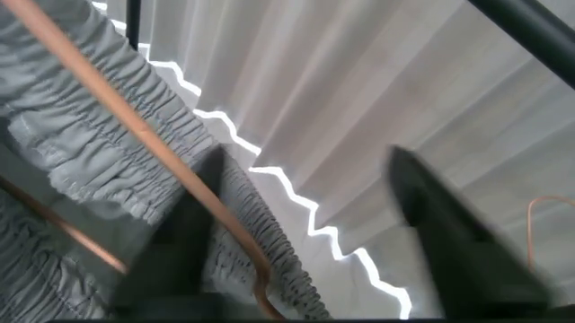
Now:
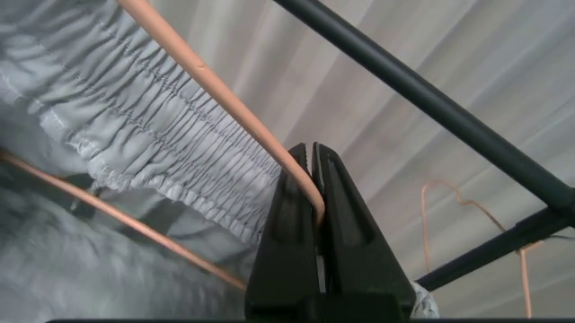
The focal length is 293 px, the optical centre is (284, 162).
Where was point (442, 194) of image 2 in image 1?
[535, 206]
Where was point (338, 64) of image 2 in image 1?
[432, 45]
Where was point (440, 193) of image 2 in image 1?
[533, 205]
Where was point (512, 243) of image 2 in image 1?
out of view
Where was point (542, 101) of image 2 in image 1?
out of view
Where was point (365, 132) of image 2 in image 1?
[450, 125]
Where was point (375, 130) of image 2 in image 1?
[464, 124]
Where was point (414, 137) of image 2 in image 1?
[512, 138]
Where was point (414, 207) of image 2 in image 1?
[495, 216]
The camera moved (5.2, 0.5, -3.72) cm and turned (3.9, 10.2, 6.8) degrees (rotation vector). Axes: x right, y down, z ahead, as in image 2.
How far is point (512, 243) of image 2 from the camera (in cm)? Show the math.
In image 1: out of view, so can't triangulate
Depth by eye ≈ 33.2 cm
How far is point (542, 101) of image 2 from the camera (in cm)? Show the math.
In image 1: out of view, so can't triangulate
Depth by eye ≈ 77.5 cm
